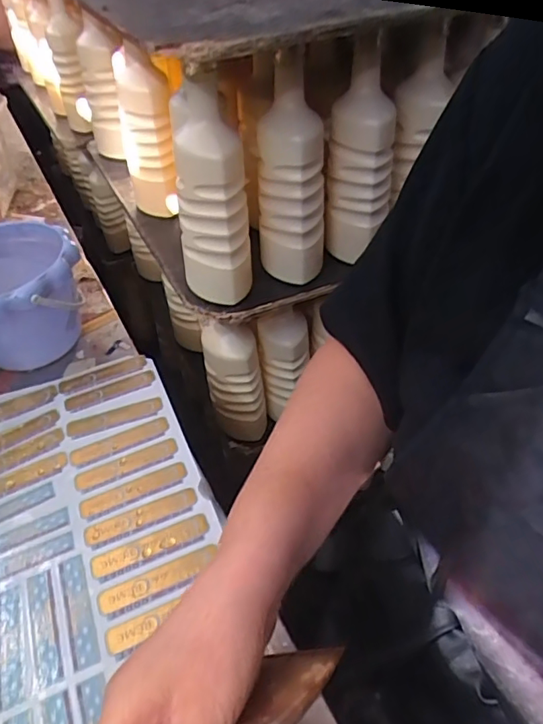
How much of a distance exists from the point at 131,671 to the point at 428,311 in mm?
235

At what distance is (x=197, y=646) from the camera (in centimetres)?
25.0

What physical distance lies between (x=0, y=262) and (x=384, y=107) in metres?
0.450

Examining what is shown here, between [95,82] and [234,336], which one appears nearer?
[234,336]

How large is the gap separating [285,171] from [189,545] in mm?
362

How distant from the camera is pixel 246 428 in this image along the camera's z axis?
793 millimetres

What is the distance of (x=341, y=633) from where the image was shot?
0.385 metres

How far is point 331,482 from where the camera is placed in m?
0.343

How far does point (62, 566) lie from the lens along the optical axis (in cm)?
41.6

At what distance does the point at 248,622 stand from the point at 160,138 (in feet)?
2.010

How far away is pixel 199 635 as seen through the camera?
0.830 ft

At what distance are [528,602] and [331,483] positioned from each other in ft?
0.448

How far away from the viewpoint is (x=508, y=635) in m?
0.235

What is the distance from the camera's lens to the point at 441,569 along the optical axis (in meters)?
0.268

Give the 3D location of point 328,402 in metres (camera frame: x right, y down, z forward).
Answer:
(0.040, 0.028, 0.367)

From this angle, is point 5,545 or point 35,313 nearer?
point 5,545

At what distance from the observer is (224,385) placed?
0.723m

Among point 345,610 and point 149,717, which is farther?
point 345,610

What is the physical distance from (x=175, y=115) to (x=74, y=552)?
1.594 feet

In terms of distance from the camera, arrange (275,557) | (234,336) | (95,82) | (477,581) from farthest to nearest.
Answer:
(95,82), (234,336), (275,557), (477,581)

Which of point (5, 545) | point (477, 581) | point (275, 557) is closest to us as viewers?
point (477, 581)

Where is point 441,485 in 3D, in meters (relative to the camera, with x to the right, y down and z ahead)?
(0.086, 0.063, 0.270)

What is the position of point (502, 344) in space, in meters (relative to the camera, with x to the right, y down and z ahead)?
(0.106, -0.008, 0.245)
